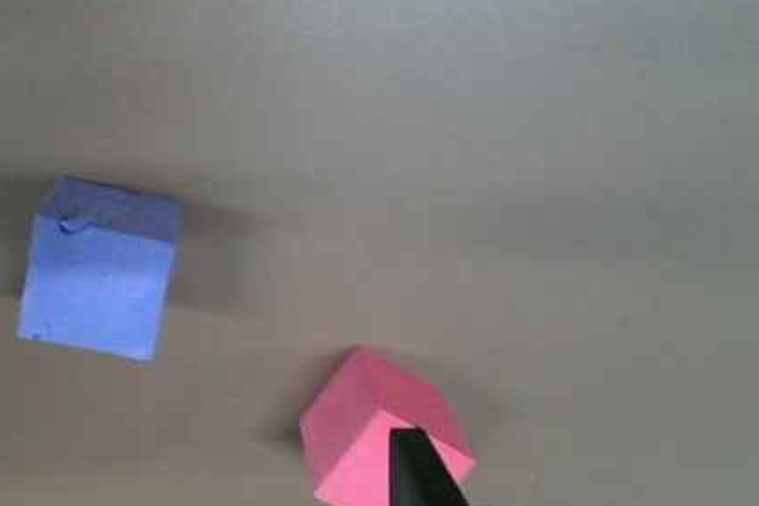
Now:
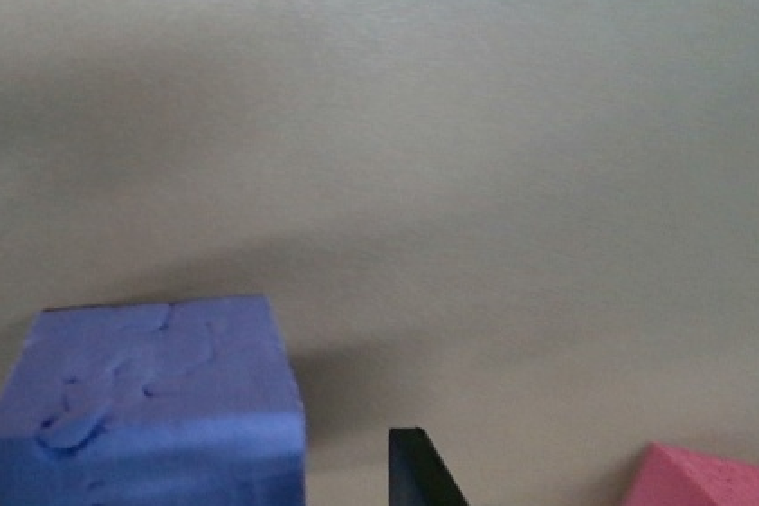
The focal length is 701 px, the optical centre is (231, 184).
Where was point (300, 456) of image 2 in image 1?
[169, 264]
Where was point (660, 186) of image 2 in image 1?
[395, 208]
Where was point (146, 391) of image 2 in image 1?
[110, 220]
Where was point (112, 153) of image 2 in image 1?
[124, 107]
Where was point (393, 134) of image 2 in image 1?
[267, 140]
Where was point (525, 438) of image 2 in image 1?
[293, 320]
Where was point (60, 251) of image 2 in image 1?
[83, 147]
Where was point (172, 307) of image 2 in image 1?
[130, 193]
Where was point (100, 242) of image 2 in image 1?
[104, 149]
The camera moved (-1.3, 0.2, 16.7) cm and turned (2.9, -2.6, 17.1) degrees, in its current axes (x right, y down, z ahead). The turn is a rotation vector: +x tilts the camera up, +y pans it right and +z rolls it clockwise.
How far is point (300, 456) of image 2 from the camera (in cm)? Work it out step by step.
Same point in image 1: (169, 264)
Lens distortion: small
Corrected for the turn = (169, 264) rotated by (-2.9, 2.6, -17.1) degrees = (232, 310)
Shift in y = 310 - 456 = -146 px
Pixels from centre = 310 - 184 = 126 px
Depth = (focal length * move down - pixels from centre * move ahead) / shift = (701 * 0.2 - 126 * 16.7) / (-146) = (140.2 - 2104.2) / (-146) = -1964 / (-146) = 13.5 cm
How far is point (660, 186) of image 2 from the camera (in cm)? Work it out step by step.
Same point in image 1: (395, 208)
Lens distortion: small
Corrected for the turn = (395, 208) rotated by (-2.9, 2.6, -17.1) degrees = (434, 189)
Shift in x = 434 - 660 = -226 px
Pixels from centre = 434 - 231 = 203 px
Depth = (focal length * move right - pixels from centre * move ahead) / shift = (701 * (-1.3) - 203 * 16.7) / (-226) = (-911.3 - 3390.1) / (-226) = -4301.4 / (-226) = 19.0 cm
